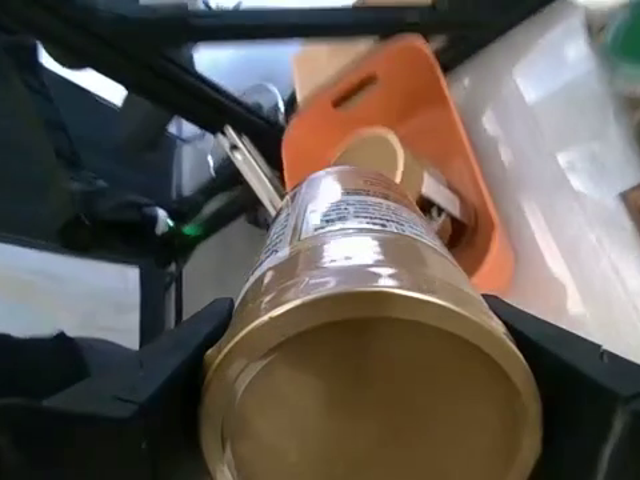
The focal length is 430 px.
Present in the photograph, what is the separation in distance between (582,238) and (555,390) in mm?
244

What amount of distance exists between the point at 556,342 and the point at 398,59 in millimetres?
301

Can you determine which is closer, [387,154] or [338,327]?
[338,327]

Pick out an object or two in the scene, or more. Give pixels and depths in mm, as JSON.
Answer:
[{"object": "tan-lidded jar", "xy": [350, 314], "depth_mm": 69}]

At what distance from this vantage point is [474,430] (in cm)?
7.7

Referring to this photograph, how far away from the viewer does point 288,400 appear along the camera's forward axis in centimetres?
7.7

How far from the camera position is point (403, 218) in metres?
0.11

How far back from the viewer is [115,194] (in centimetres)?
53.3

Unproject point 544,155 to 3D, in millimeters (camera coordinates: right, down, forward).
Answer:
(161, -61, 309)

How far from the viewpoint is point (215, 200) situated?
0.57 m

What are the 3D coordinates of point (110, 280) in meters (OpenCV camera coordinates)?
(-0.959, 0.186, 1.976)

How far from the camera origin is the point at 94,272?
1.94 m

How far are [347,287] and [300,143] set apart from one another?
32.4 cm

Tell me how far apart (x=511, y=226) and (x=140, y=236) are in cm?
44.4

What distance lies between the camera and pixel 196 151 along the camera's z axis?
7.585 ft

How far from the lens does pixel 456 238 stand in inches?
12.04

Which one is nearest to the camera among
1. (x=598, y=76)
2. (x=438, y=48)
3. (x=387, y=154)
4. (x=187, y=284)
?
(x=387, y=154)

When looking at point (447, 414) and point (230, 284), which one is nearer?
point (447, 414)
